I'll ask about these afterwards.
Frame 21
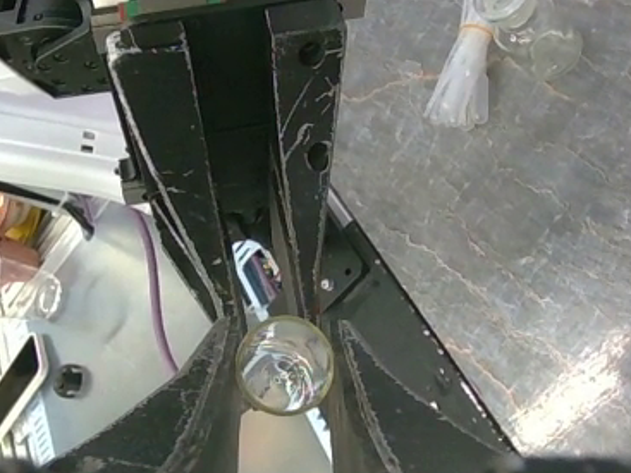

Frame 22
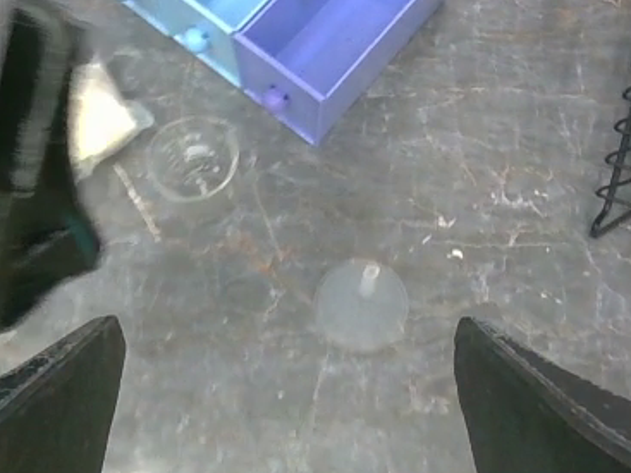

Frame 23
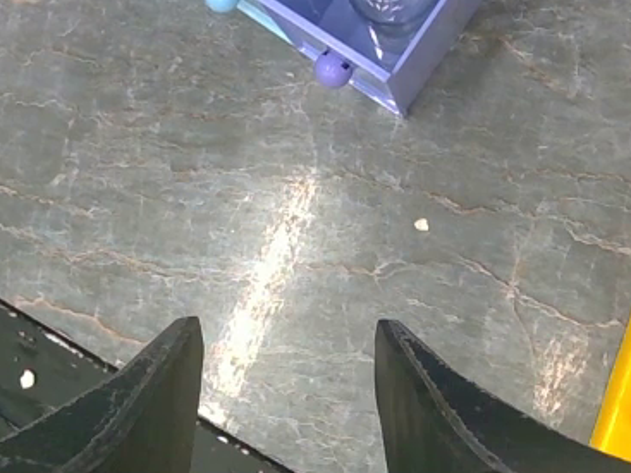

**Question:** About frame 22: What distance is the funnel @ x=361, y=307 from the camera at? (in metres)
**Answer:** 0.462 m

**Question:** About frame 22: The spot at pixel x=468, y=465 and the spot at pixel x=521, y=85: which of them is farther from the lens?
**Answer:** the spot at pixel x=521, y=85

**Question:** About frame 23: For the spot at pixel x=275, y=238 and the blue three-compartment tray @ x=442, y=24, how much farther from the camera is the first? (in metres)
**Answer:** 0.066 m

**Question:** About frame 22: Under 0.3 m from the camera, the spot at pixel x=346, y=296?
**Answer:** no

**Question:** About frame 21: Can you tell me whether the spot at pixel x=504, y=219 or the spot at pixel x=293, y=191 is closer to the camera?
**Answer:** the spot at pixel x=293, y=191

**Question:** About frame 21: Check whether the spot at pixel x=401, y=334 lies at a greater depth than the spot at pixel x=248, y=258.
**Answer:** no

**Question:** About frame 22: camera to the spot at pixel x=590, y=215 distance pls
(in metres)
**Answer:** 0.481 m

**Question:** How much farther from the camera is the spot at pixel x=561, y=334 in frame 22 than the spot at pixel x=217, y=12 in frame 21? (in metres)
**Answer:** 0.273 m

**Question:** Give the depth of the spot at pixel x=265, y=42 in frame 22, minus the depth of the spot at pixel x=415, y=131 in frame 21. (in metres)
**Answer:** -0.084 m

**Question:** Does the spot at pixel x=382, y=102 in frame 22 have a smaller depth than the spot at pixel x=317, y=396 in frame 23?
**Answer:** no

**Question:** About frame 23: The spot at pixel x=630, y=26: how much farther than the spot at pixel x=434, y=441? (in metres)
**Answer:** 0.250 m

